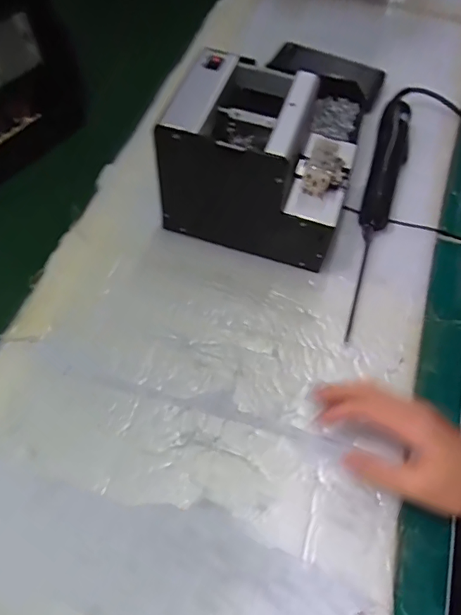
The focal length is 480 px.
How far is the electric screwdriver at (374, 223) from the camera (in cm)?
54.0
